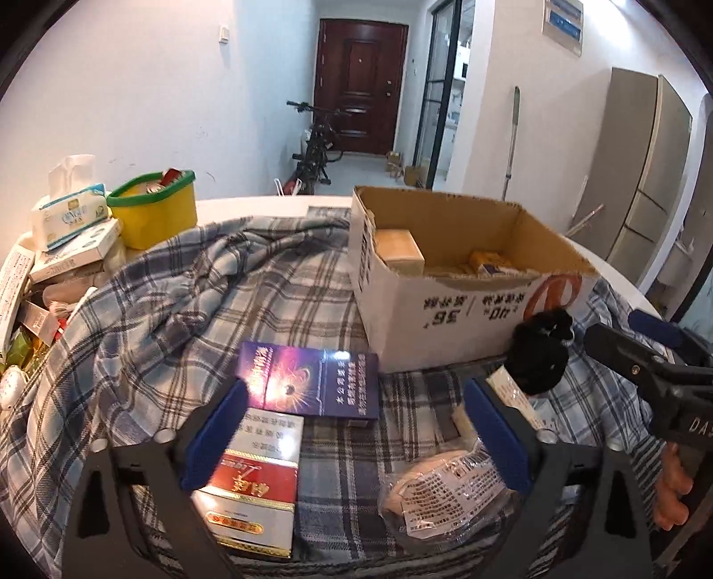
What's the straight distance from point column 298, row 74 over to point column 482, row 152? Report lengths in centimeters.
211.4 cm.
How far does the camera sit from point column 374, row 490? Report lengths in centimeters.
14.0 cm.
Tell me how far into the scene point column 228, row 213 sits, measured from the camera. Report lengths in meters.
0.400 m.
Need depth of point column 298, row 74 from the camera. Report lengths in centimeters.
203.6 cm.
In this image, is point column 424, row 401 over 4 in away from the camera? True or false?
True.
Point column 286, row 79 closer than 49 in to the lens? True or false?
False.
